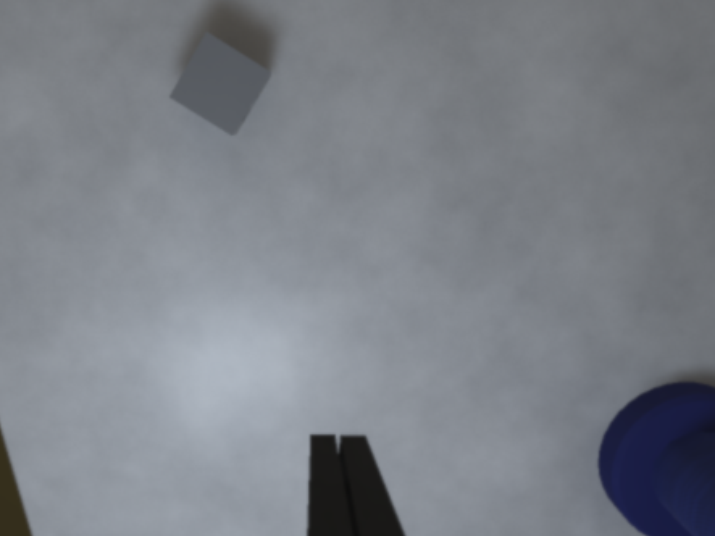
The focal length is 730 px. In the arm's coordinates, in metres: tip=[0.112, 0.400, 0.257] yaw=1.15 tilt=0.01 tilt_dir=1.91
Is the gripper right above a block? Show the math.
Block: pixel (220, 84)
Spot straight below the gripper: (297, 235)
Error right in the image ≈ -0.039 m
Error up in the image ≈ 0.077 m
Image right, in the arm's axes = (cos(yaw), sin(yaw)) = (cos(1.15), sin(1.15)) = (0.408, 0.913)
Image up, in the arm's axes = (-sin(yaw), cos(yaw)) = (-0.913, 0.408)
Move = error right × image right + error up × image up = -0.039 × (0.408, 0.913) + 0.077 × (-0.913, 0.408) = (-0.086, -0.004) m
Goal = tip + move = (0.112, 0.400) + (-0.086, -0.004) = (0.026, 0.396) m
Distance to move = √((-0.086)² + (-0.004)²) = 0.086 m
Lined up (within 0.02 m)? 0.086 ≥ 0.02, so no
